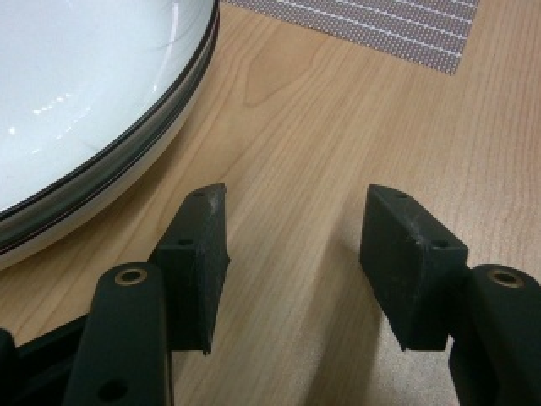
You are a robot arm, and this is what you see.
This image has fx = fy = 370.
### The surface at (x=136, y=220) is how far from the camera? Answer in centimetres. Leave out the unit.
11

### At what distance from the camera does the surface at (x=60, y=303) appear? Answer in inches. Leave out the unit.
4

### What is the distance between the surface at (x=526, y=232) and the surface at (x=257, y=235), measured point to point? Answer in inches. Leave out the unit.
3

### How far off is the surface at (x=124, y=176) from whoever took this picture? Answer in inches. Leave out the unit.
3

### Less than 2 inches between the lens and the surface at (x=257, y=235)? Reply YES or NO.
NO

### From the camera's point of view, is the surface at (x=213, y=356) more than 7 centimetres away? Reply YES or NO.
YES

